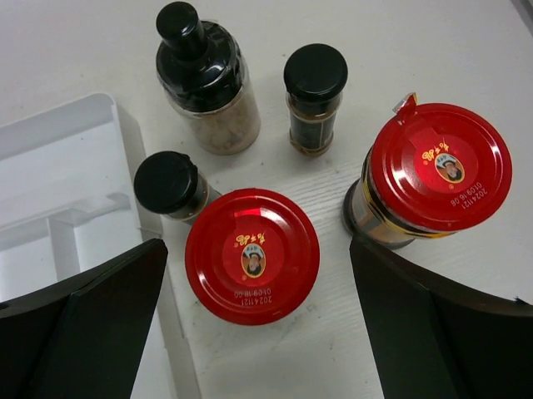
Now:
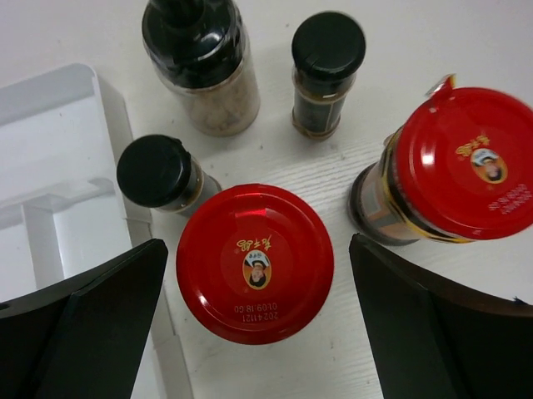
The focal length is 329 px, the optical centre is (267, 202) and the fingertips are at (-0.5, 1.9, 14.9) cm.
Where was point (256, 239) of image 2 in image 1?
[253, 235]
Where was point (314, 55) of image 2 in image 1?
[303, 80]
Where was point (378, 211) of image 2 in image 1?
[365, 216]
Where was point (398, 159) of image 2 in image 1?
[373, 165]
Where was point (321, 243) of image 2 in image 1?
[307, 237]
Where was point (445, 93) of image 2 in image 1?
[409, 109]
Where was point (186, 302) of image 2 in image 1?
[194, 292]
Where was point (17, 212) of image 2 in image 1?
[43, 225]
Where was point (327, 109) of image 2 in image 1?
[319, 127]
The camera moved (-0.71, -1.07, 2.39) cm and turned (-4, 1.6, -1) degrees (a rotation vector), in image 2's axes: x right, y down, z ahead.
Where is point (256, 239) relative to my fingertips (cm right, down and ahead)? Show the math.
Match in image 1: (253, 235)
Lens distortion: small
Corrected for the turn = (253, 235) rotated by (4, -1.6, 1) degrees = (243, 212)
Shift in y = 212 - 239 = -27 px
Pixels from centre = 212 - 202 = 10 px
Depth = (focal length * move down - pixels from centre * move ahead) / shift = (329 * (-1.07) - 10 * 2.39) / (-27) = (-352.03 - 23.9) / (-27) = -375.93 / (-27) = 13.9 cm
Right of the camera = (x - centre x) * depth / focal length = (256 - 267) * 13.9 / 329 = -0.5 cm
Down from the camera = (y - centre y) * depth / focal length = (239 - 202) * 13.9 / 329 = 1.6 cm
Offset = (right, down, depth) - fingertips = (-0.5, 1.6, 13.9) - (-0.5, 1.9, 14.9) = (0.0, -0.3, -1.0) cm
Between the fingers? yes
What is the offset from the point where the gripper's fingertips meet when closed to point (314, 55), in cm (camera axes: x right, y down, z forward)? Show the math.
Match in image 1: (303, 80)
Lens distortion: small
Corrected for the turn = (303, 80) rotated by (4, -1.6, 1) degrees = (297, 54)
Shift in x = 297 - 314 = -17 px
Pixels from centre = 297 - 267 = 30 px
Depth = (focal length * move right - pixels from centre * move ahead) / shift = (329 * (-0.71) - 30 * 2.39) / (-17) = (-233.59 - 71.7) / (-17) = -305.29 / (-17) = 18.0 cm
Right of the camera = (x - centre x) * depth / focal length = (314 - 267) * 18.0 / 329 = 2.6 cm
Down from the camera = (y - centre y) * depth / focal length = (55 - 202) * 18.0 / 329 = -8.0 cm
Offset = (right, down, depth) - fingertips = (2.6, -8.0, 18.0) - (-0.5, 1.9, 14.9) = (3.1, -9.9, 3.1) cm
Between the fingers? no
